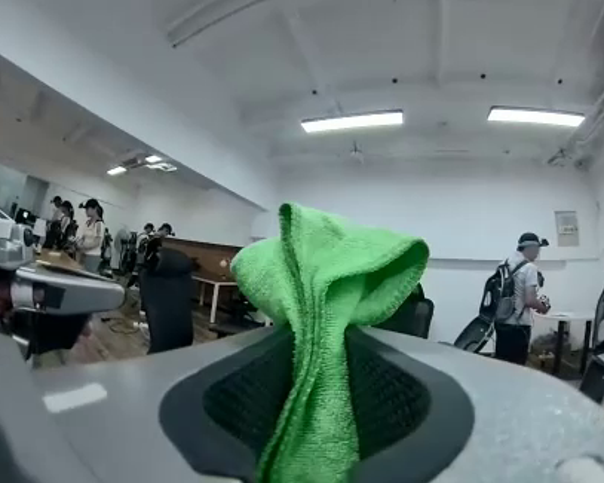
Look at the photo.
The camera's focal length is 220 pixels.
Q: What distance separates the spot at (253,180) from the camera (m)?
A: 3.49 m
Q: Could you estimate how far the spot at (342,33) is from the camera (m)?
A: 1.66 m
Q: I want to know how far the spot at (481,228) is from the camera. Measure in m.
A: 2.62 m
